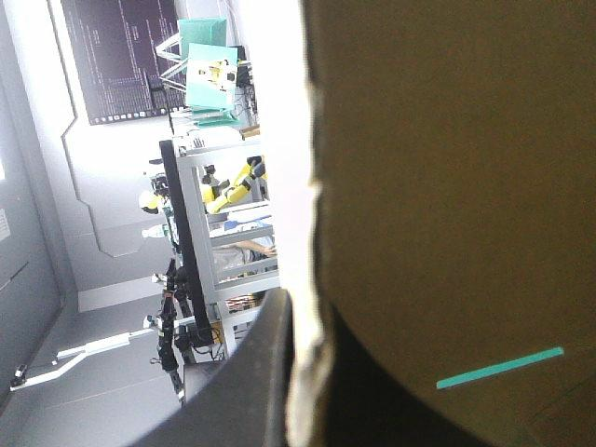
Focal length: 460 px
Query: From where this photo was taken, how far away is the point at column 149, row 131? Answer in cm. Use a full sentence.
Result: The camera sees the point at column 149, row 131 at a depth of 566.0 cm.
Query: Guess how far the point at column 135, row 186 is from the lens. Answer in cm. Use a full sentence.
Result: The point at column 135, row 186 is at a depth of 573.0 cm.
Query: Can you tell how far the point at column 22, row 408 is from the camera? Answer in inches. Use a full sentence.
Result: Along the camera's viewing axis, the point at column 22, row 408 is 171.5 in out.
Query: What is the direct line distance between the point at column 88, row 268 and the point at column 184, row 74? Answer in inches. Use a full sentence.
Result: The distance from the point at column 88, row 268 to the point at column 184, row 74 is 138.0 in.
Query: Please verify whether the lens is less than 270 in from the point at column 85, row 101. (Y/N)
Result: Y.
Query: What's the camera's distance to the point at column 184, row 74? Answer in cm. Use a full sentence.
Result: The point at column 184, row 74 sits 330.9 cm from the camera.
